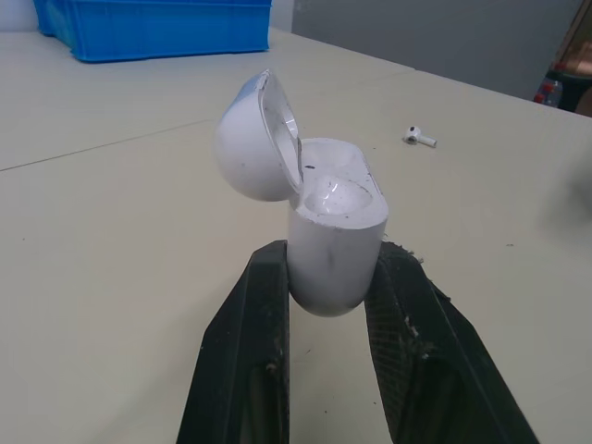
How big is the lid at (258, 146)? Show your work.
Actual span ≈ 2.3 cm
Opposite edges: (239, 92), (277, 200)
Apparent span = √((277 − 239)² + (200 − 92)²) = 114 px
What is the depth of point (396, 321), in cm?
6.6
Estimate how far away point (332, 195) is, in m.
0.075
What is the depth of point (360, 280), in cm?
7.8
